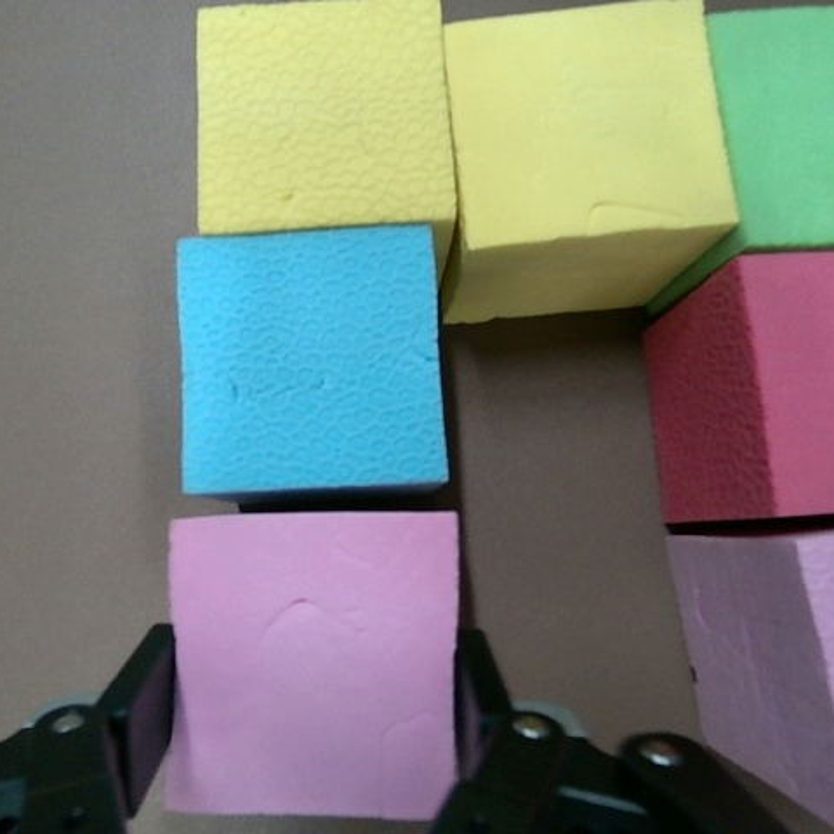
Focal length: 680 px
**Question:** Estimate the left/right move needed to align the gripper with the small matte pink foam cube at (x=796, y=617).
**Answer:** Right: 10.4 centimeters.

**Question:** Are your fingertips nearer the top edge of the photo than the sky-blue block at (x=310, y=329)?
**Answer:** No.

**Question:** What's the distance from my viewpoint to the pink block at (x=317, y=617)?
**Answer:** 14.1 centimeters.

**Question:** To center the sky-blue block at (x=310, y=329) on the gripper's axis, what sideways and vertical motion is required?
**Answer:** Left: 0.1 centimeters, up: 8.4 centimeters.

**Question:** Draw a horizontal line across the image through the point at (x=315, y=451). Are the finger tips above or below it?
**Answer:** Below.

